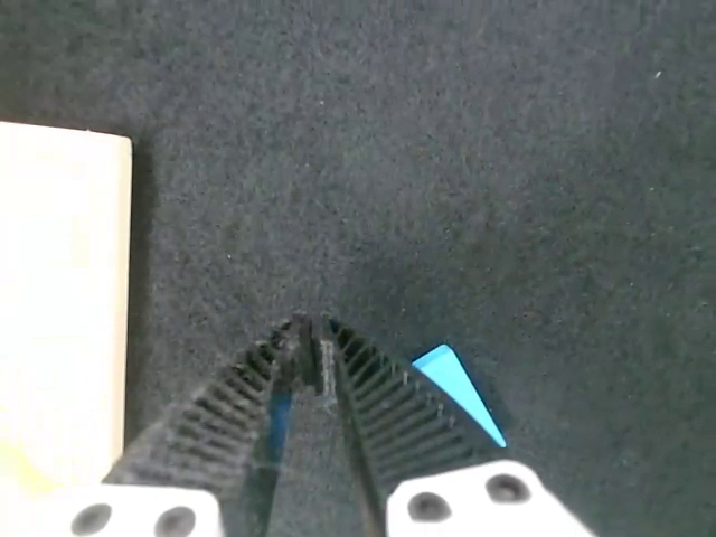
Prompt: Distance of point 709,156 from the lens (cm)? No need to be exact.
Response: ~15 centimetres

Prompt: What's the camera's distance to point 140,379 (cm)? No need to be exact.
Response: ~15 centimetres

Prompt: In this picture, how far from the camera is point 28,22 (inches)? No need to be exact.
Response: ~5 inches

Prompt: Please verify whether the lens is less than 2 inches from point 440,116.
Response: no

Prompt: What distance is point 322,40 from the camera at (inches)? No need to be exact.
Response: ~5 inches

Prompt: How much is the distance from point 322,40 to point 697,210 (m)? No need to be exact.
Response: ~0.12 metres

